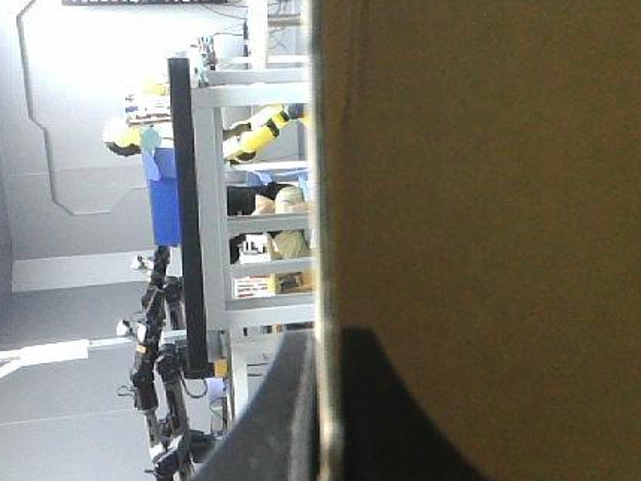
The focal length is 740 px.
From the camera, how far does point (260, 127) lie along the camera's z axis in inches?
142.01

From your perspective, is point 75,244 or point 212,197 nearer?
point 212,197

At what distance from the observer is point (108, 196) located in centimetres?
525.4

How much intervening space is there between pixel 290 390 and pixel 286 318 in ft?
5.806

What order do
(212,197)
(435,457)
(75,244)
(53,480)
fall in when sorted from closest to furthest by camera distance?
1. (435,457)
2. (212,197)
3. (53,480)
4. (75,244)

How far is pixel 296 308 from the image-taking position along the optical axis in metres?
1.856

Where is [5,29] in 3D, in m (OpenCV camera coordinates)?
(-2.039, -1.372, 4.743)

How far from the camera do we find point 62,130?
5.047m

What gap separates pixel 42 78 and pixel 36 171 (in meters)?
0.639

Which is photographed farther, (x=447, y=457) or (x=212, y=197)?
(x=212, y=197)

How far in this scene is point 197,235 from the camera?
66.01 inches

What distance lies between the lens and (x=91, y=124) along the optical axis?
16.693 ft

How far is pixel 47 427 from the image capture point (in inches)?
163.32

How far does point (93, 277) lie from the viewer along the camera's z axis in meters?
5.416

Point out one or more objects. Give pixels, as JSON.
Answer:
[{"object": "box", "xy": [553, 197]}]

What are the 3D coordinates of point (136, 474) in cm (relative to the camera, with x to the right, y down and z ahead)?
(-93.2, 118.2, 386.8)

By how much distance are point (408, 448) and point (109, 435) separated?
431.2 centimetres
